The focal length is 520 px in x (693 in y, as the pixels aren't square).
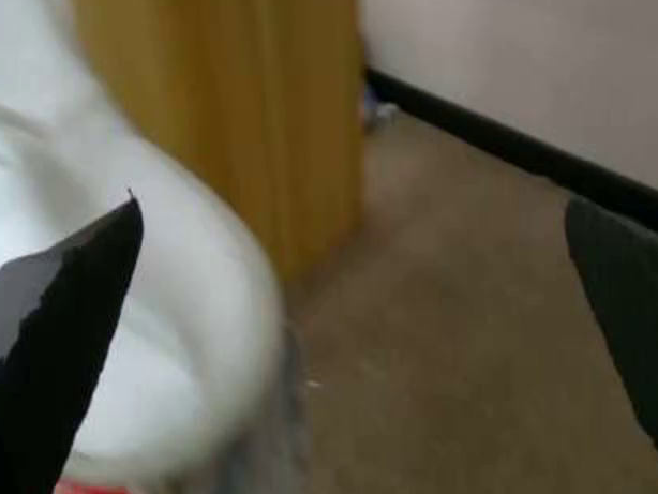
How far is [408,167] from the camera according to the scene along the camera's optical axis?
996 mm

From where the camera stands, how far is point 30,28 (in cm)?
22.1

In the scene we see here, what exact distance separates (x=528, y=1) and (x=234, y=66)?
507mm

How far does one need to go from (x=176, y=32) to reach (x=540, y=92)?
616 mm

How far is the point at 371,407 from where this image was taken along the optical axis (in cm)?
66.6

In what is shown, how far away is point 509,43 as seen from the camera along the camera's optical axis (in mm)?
884

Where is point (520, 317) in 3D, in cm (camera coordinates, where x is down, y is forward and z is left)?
(7.4, 73.9, -26.9)

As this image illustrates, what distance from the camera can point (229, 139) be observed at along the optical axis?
25.69 inches

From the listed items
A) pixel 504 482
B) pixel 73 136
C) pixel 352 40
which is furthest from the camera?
pixel 352 40

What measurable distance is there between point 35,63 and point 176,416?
139 millimetres

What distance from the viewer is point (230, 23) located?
23.65 inches

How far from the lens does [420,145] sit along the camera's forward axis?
1047 mm

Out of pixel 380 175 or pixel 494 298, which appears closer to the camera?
pixel 494 298

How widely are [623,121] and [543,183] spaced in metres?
0.16

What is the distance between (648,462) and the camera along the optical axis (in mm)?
590

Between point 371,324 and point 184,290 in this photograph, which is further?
point 371,324

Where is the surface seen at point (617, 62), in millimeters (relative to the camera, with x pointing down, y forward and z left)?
(-207, 771, -430)

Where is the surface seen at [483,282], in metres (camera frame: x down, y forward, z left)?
(0.039, 0.790, -0.233)

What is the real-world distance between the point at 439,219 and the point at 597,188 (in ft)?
0.84

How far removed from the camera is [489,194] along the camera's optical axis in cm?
92.6

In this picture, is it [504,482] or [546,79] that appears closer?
[504,482]

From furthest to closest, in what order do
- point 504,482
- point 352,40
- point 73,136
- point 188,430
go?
point 352,40 > point 504,482 > point 73,136 > point 188,430

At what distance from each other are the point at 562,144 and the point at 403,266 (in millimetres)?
321
